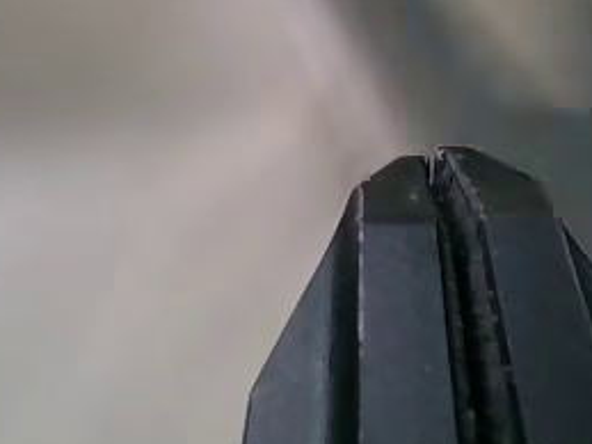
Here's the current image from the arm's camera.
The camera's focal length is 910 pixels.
Q1. Need depth of the spot at pixel (414, 291) from the camera.
A1. Approx. 6.9 centimeters.

Q2. Need depth of the spot at pixel (497, 246) from the camera.
A2. Approx. 7.0 centimeters.

Q3. Need depth of the spot at pixel (494, 431) from the camera.
A3. Approx. 6.2 centimeters.

Q4. Need depth of the spot at pixel (264, 406) from the camera.
A4. Approx. 6.7 centimeters.

Q5. Need depth of the spot at pixel (417, 179) from the camera.
A5. Approx. 8.7 centimeters.

Q6. Need depth of the spot at pixel (520, 390) from the camera.
A6. Approx. 6.1 centimeters.

Q7. At what distance from the camera does the spot at pixel (474, 390) appear?
A7. Approx. 6.5 centimeters.

